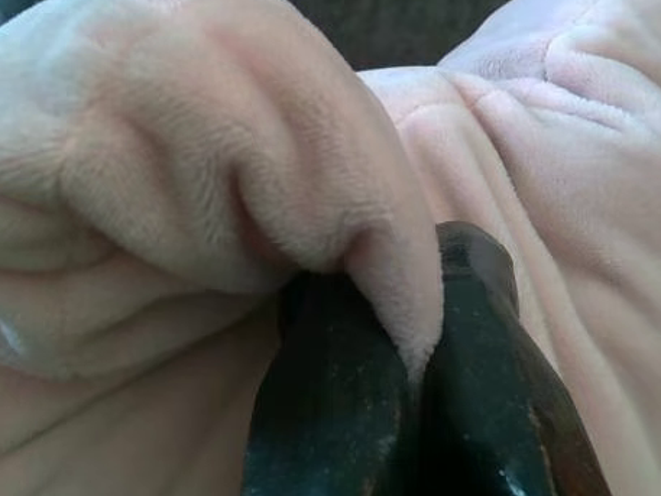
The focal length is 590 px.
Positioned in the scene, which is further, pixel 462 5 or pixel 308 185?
pixel 462 5

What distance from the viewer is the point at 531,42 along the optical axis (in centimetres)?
15.1

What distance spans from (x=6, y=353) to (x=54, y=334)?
0.010m

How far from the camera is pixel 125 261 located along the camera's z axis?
7.3 centimetres

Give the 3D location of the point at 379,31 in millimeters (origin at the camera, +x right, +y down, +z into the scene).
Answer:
(44, -198, 520)

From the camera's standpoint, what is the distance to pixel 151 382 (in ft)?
0.306

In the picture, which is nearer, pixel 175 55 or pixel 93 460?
pixel 175 55

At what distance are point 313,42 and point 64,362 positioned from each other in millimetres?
56

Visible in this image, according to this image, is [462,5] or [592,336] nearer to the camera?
[592,336]

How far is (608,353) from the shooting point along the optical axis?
0.348ft

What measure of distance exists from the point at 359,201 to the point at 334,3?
49.6 cm

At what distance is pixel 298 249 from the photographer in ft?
0.204

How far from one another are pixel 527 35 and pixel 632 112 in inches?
1.78

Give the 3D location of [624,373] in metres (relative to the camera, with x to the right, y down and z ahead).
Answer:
(0.054, 0.023, 0.106)

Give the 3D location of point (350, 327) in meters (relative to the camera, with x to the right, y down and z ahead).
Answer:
(0.002, 0.008, 0.061)

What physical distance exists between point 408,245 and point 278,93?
0.82 inches

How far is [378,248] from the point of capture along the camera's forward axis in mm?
61

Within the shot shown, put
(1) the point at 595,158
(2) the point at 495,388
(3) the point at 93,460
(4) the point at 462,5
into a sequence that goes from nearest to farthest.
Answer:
(2) the point at 495,388, (3) the point at 93,460, (1) the point at 595,158, (4) the point at 462,5

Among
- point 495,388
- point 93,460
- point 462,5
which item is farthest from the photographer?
point 462,5

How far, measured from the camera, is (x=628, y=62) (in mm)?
133

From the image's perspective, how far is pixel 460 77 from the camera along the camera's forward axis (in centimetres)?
13.0

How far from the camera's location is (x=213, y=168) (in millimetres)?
59
